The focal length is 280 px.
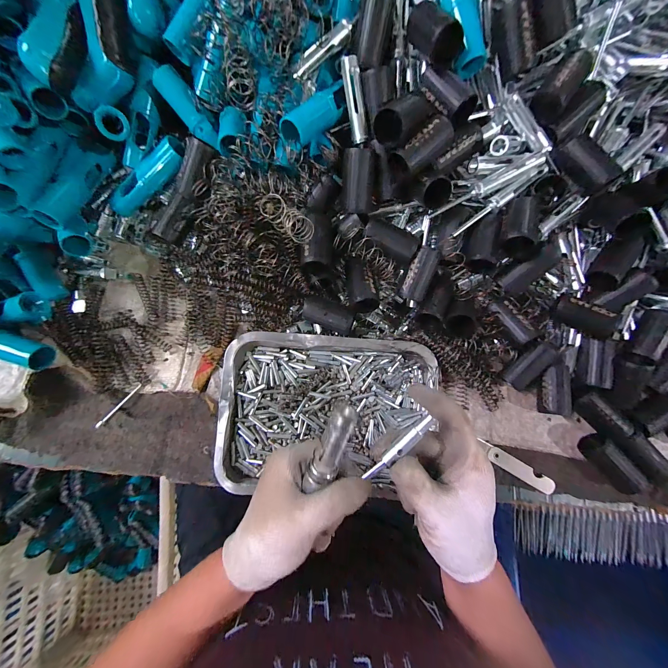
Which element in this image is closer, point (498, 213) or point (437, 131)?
point (437, 131)

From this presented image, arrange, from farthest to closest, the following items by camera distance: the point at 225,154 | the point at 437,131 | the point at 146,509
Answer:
1. the point at 146,509
2. the point at 225,154
3. the point at 437,131

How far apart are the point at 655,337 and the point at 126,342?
66.1 centimetres

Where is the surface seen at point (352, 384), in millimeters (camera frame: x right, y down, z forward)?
(24, 64, 356)

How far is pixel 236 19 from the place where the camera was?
11.17 inches

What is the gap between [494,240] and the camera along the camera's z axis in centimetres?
31.8

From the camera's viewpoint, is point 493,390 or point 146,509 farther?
point 146,509

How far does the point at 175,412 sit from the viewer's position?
354 millimetres

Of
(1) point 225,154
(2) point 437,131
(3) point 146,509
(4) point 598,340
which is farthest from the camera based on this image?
(3) point 146,509

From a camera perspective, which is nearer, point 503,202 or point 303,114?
point 303,114

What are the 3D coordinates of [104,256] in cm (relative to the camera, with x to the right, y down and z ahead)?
(-32.4, -11.0, 39.8)

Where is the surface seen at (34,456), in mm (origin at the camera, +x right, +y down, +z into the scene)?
(-367, 150, 345)

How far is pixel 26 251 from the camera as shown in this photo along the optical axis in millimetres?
343

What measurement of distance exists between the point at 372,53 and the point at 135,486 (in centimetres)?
79.6

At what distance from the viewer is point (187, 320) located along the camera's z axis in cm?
37.7

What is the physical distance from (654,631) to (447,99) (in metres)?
0.92

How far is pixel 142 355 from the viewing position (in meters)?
0.37

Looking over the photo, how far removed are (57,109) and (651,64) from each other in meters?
0.65

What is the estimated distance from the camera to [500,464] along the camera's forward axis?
349mm

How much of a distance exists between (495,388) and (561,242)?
0.21 metres

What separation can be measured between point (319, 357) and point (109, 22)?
41.2 centimetres

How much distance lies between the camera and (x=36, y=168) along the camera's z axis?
0.31 m

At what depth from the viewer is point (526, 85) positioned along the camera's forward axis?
1.040ft
